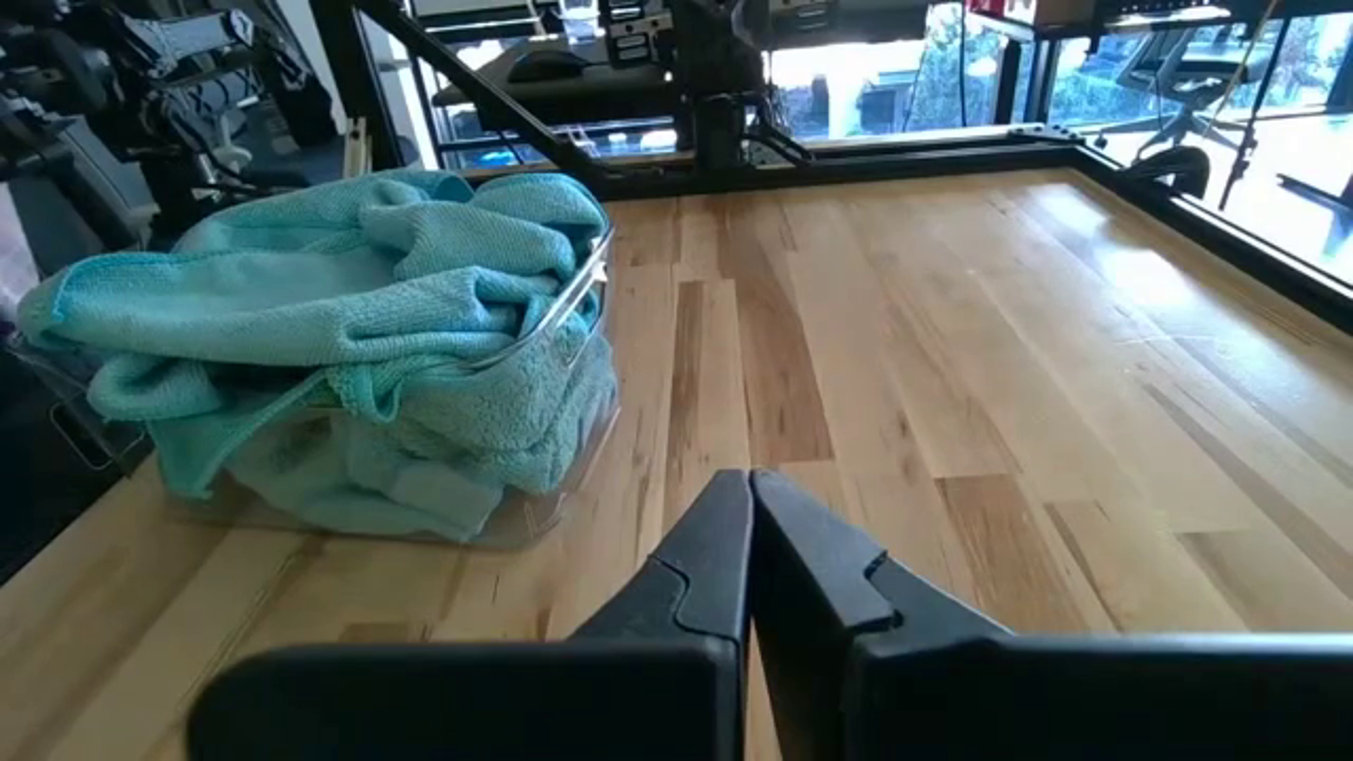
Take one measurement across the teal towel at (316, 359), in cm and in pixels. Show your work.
Physical span ≈ 16.6 cm
Opposite edges: (310, 521), (323, 187)
Apparent span = √((323 − 310)² + (521 − 187)²) = 334 px
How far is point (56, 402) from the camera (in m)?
0.358
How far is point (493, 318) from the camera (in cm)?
29.0
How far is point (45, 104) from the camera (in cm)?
58.4
